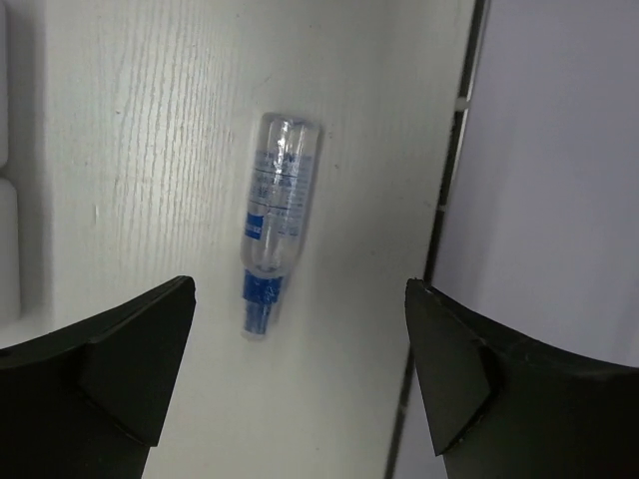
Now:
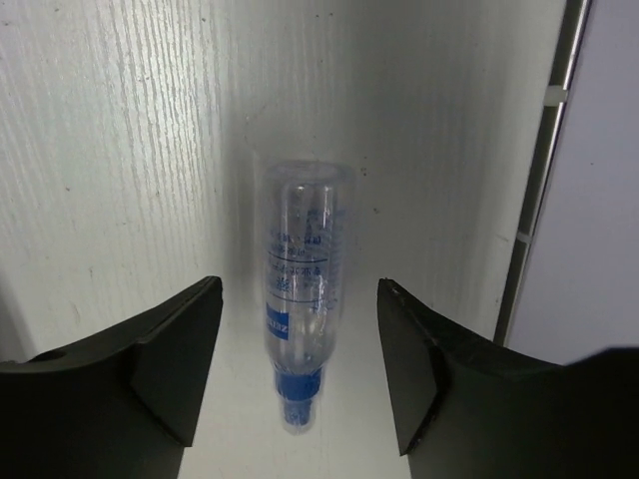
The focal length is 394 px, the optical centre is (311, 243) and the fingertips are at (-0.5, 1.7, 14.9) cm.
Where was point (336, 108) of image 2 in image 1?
[317, 85]
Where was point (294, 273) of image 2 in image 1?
[272, 184]
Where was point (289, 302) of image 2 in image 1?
[264, 207]
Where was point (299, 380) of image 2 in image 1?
[261, 282]
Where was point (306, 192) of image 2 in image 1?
[288, 126]
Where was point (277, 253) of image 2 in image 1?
[262, 168]
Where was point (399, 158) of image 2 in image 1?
[356, 129]
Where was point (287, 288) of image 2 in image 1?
[264, 195]
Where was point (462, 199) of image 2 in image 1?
[399, 168]
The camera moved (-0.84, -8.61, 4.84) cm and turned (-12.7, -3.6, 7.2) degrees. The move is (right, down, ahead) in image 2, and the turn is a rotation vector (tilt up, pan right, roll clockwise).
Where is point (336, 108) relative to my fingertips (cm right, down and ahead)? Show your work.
In image 1: (317, 85)
Lens distortion: small
Without the rotation = (317, 85) rotated by (12.7, 3.6, -7.2) degrees = (316, -30)
Disparity in y = -30 - 108 = -138 px
Pixels from centre = -30 - 243 = -273 px
Depth = (focal length · move down - pixels from centre · move ahead) / disparity = (394 · (-8.61) - (-273) · 4.84) / (-138) = (-3392.34 - (-1321.32)) / (-138) = -2071.02 / (-138) = 15.0 cm
Right of the camera = (x - centre x) · depth / focal length = (336 - 311) · 15.0 / 394 = 1.0 cm
Down from the camera = (y - centre y) · depth / focal length = (108 - 243) · 15.0 / 394 = -5.1 cm
From the fingertips = (right, down, depth) - fingertips = (1.0, -5.1, 15.0) - (-0.5, 1.7, 14.9) = (1.5, -6.8, 0.1) cm
If I closed now, would that point be between the fingertips? no
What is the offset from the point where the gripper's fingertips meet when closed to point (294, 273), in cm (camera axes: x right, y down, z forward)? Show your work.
In image 1: (272, 184)
Lens distortion: small
Without the rotation = (272, 184) rotated by (12.7, 3.6, -7.2) degrees = (282, 95)
Disparity in y = 95 - 273 = -178 px
Pixels from centre = 95 - 243 = -148 px
Depth = (focal length · move down - pixels from centre · move ahead) / disparity = (394 · (-8.61) - (-148) · 4.84) / (-178) = (-3392.34 - (-716.32)) / (-178) = -2676.02 / (-178) = 15.0 cm
Right of the camera = (x - centre x) · depth / focal length = (294 - 311) · 15.0 / 394 = -0.6 cm
Down from the camera = (y - centre y) · depth / focal length = (273 - 243) · 15.0 / 394 = 1.1 cm
From the fingertips = (right, down, depth) - fingertips = (-0.6, 1.1, 15.0) - (-0.5, 1.7, 14.9) = (-0.1, -0.6, 0.1) cm
If I closed now, would that point be between the fingertips? yes
